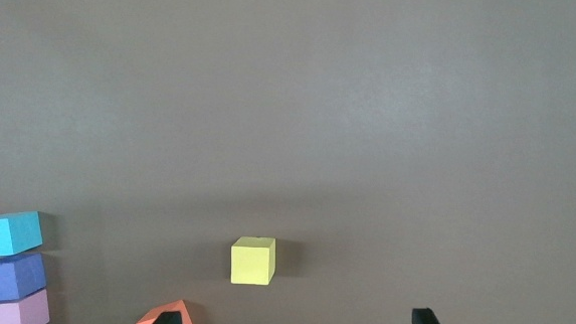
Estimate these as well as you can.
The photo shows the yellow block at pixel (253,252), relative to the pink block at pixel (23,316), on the right.
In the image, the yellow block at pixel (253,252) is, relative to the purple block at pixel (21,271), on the right.
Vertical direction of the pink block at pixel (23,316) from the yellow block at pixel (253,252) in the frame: down
